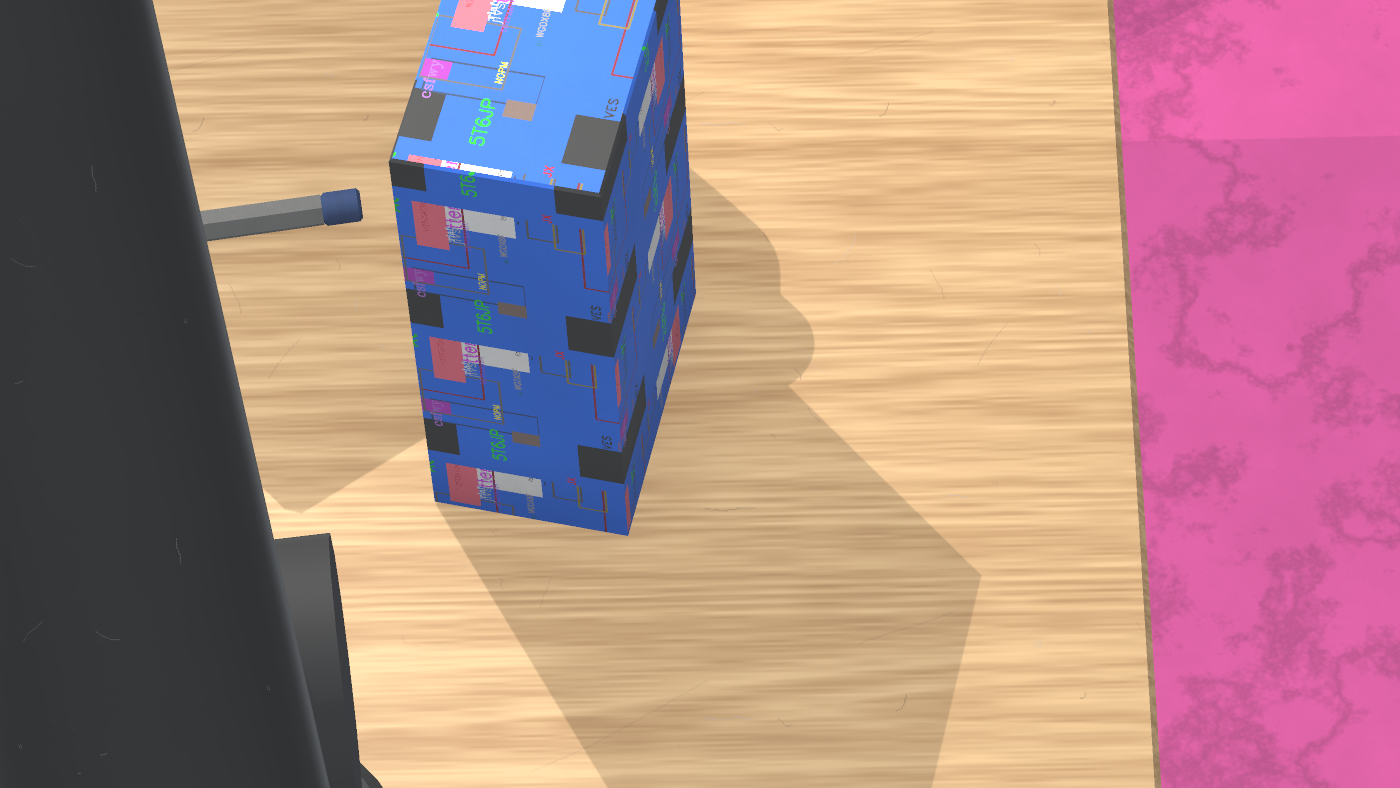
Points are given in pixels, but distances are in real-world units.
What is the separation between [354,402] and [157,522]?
65.3cm

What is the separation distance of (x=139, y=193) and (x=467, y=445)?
23.74 inches

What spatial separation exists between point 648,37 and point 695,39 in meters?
0.212

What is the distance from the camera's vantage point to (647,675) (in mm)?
1480

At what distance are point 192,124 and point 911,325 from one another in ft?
0.768

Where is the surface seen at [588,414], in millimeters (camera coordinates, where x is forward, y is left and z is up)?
(1456, 31, -6)

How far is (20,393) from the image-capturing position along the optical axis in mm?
877

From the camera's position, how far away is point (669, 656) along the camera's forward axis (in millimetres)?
1483

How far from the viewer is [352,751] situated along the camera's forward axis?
131.5 cm

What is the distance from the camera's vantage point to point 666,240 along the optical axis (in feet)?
4.864

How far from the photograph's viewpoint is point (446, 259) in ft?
4.619

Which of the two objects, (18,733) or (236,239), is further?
(236,239)

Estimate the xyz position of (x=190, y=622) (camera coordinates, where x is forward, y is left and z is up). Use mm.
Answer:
(885, 87, -39)

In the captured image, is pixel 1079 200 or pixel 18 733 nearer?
pixel 18 733

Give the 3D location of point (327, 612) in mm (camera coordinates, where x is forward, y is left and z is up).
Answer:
(1301, 94, -55)

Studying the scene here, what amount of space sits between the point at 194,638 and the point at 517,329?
54.7 centimetres

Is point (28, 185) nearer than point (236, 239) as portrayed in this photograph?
Yes

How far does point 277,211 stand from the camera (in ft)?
5.131

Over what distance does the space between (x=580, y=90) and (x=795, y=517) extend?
0.180 m

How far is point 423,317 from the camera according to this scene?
1434 mm

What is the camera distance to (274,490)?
59.80 inches
